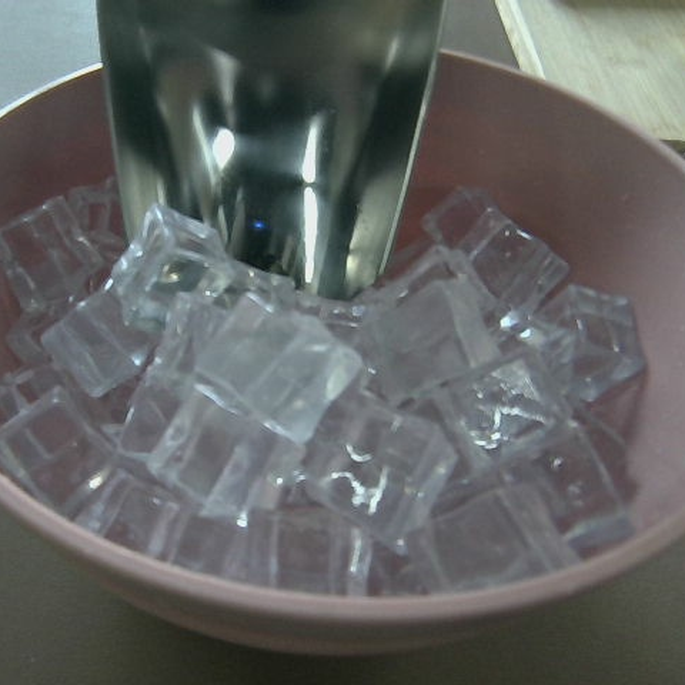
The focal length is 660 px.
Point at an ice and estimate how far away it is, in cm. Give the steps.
Position in the image: (271, 364)
Edge pixels: (221, 327), (327, 404)
Apparent size = √((327 - 221)² + (404 - 327)²) = 131 px
Actual size ≈ 2.8 cm
Depth = focal length × actual size / apparent size = 660 × 2.8 / 131 = 14.1 cm
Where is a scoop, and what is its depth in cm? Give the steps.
Position in the image: (266, 117)
Edge pixels: (113, 149), (415, 149)
Apparent size = 415 - 113 = 302 px
Actual size ≈ 8.9 cm
Depth = focal length × actual size / apparent size = 660 × 8.9 / 302 = 19.5 cm
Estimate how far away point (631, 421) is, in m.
0.179
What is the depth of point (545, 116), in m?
0.210
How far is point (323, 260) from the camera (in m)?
0.202
